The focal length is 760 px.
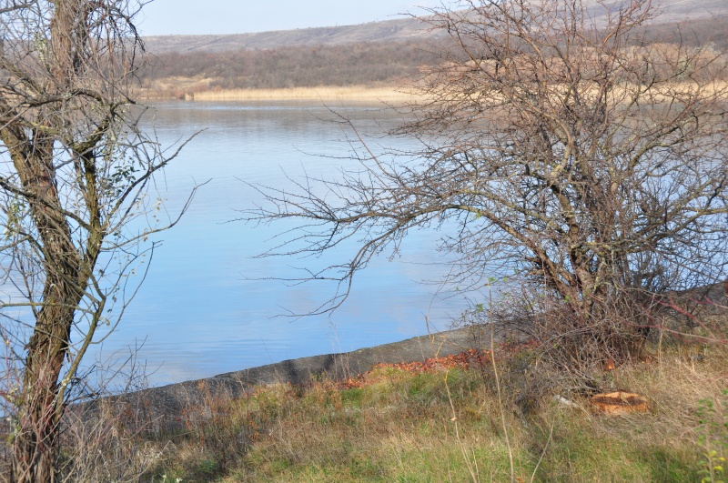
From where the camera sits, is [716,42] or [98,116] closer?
[98,116]

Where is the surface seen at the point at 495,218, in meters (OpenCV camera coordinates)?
(1.19, -0.21, 6.90)

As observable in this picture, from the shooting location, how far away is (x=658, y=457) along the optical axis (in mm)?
4699

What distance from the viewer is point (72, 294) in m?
4.43

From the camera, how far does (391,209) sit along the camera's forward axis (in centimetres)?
707

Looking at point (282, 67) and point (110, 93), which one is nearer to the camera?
point (110, 93)

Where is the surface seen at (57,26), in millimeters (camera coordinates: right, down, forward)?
(-1826, -1281, 4551)

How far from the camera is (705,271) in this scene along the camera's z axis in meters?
8.06

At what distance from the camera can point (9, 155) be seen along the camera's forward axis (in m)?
4.83

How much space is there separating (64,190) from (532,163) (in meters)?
4.15

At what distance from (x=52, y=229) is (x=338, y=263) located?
11078mm

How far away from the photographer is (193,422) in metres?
8.12

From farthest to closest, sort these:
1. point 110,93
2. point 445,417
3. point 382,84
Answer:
point 382,84 → point 445,417 → point 110,93

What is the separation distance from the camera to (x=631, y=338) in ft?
23.4

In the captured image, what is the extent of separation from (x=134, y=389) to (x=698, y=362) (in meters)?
6.70

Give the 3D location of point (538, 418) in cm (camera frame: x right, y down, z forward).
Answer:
(140, 142, 611)

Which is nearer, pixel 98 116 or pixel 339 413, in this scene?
pixel 98 116

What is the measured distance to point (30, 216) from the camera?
175 inches

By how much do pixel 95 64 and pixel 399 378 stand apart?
594cm

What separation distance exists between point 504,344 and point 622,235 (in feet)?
5.53

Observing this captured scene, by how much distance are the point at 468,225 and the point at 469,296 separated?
455cm

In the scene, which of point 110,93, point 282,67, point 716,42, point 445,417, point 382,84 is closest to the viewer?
point 110,93

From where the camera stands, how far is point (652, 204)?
738cm
